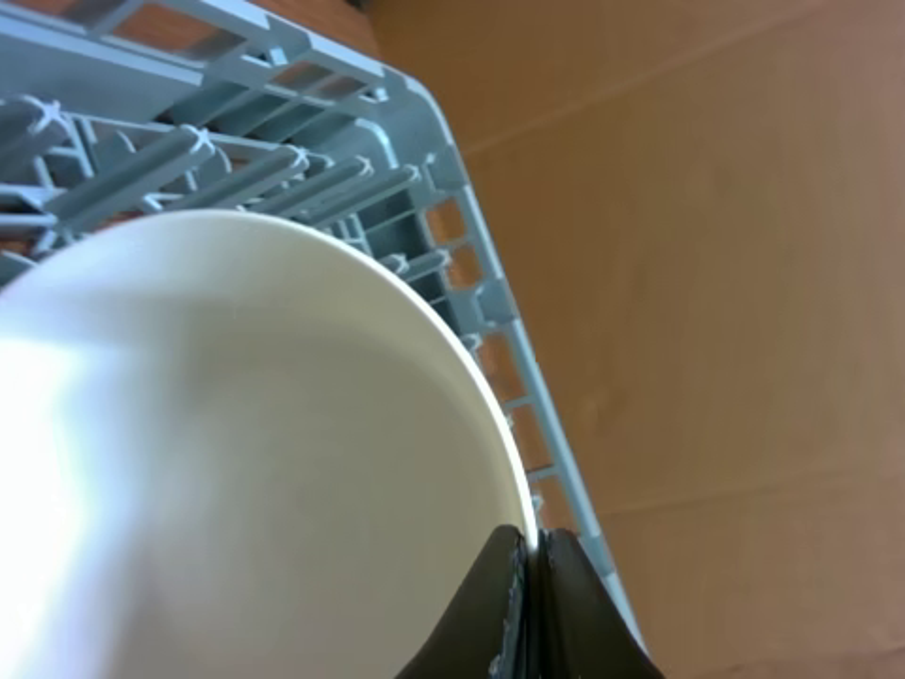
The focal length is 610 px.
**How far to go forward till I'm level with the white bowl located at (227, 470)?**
1.4 in.

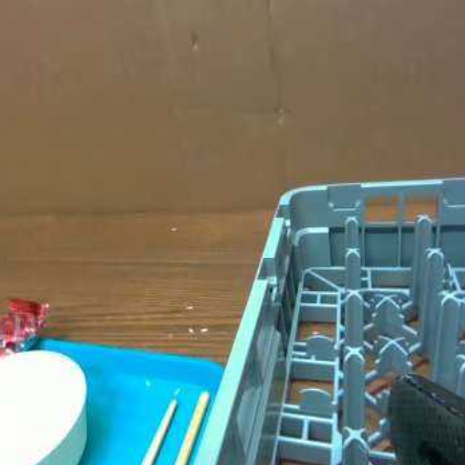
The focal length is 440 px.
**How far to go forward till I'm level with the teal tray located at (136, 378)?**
8.2 in.

